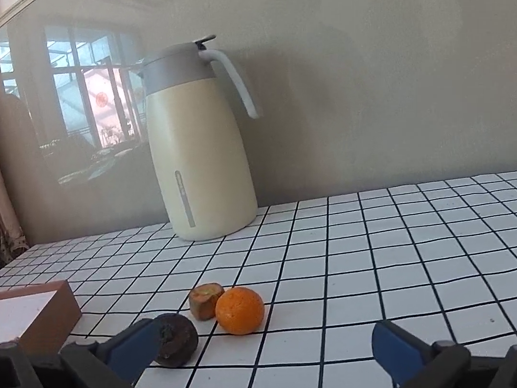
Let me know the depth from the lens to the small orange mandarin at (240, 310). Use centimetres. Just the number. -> 26.9
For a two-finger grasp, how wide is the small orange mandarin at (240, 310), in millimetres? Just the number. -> 38
